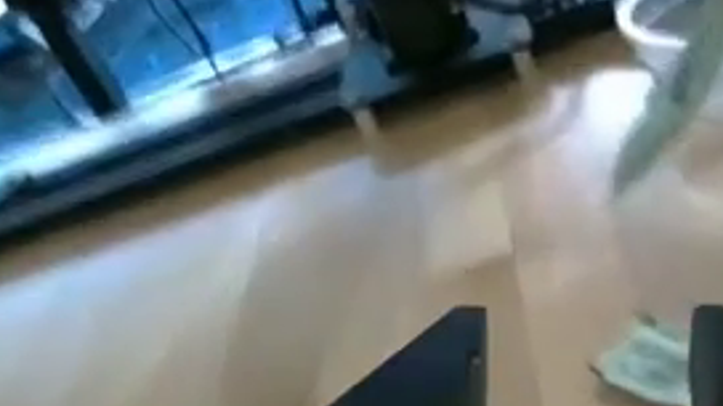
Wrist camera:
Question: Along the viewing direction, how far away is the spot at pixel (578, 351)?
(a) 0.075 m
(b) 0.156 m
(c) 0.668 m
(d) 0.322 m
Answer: d

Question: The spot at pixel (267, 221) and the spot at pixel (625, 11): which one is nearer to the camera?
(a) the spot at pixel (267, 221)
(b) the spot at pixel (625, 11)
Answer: b

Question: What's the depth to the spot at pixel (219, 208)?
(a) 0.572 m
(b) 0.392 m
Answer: a

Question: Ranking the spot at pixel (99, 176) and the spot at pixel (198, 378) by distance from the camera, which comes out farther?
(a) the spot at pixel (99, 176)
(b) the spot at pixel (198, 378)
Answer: a

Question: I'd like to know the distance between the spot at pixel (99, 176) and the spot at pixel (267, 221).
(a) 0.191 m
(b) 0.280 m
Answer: a

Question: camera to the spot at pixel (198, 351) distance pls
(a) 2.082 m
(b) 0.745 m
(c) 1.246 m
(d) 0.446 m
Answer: d

